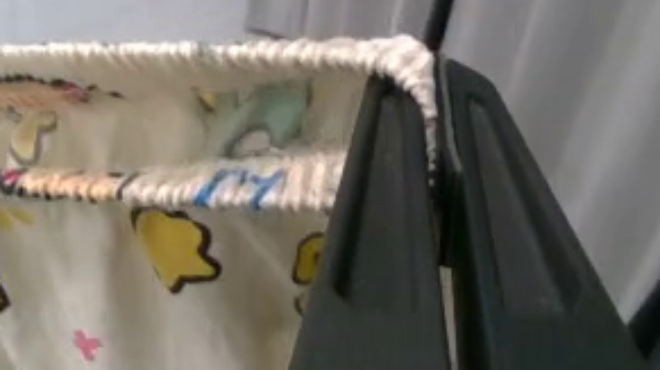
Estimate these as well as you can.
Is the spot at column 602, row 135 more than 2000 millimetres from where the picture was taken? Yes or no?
no
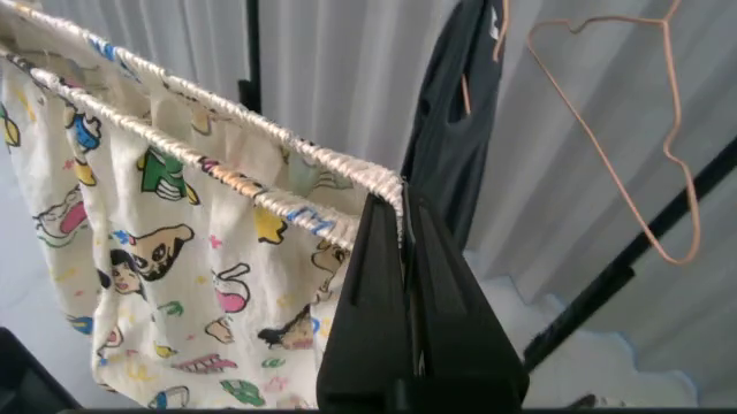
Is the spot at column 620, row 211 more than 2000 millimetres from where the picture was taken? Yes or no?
no
